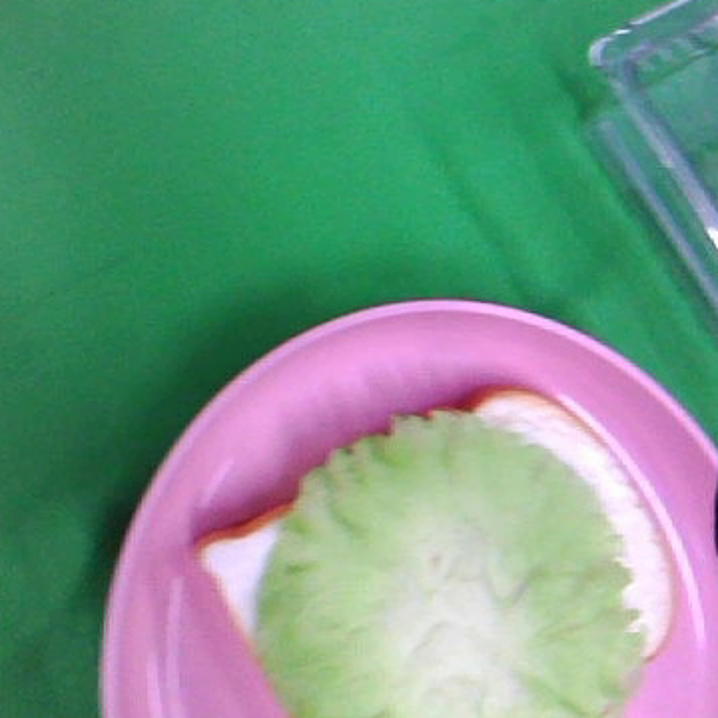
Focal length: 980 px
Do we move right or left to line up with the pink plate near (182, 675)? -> left
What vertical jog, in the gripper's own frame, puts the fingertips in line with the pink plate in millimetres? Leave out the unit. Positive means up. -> -157
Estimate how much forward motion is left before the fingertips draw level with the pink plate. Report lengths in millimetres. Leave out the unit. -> 123
